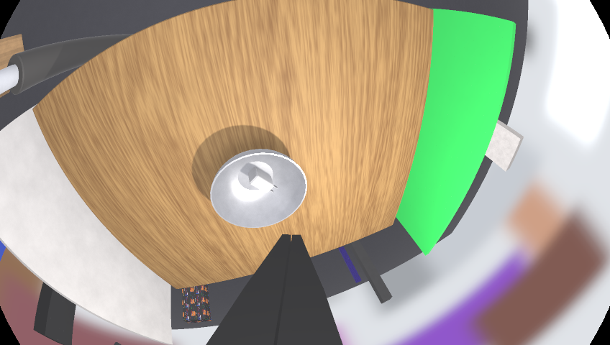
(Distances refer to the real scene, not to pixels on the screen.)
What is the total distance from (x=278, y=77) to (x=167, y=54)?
7.84 inches

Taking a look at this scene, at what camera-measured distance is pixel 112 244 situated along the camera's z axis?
40.7 cm

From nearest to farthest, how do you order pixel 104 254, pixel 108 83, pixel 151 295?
pixel 108 83, pixel 104 254, pixel 151 295

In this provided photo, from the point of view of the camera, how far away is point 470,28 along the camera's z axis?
277mm

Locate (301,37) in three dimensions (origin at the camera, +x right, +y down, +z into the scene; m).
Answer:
(-0.007, -0.229, 0.301)

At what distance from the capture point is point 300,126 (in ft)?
1.332

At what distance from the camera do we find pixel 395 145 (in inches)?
20.67

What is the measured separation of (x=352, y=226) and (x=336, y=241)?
3.42 inches

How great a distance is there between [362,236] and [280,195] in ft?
1.494

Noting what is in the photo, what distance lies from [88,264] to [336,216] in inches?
29.13

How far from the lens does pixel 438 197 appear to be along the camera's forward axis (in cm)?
56.6

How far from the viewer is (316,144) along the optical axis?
44.4 cm

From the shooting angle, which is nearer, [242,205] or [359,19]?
[359,19]

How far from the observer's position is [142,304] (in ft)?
1.391

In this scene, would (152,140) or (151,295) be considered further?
(151,295)

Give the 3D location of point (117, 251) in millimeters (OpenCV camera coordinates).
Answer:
(-576, 244, 418)

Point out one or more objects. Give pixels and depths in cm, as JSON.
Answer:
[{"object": "bowl", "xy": [252, 200], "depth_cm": 46.1}, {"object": "charger", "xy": [260, 180], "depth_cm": 39.8}]

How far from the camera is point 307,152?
44.9cm
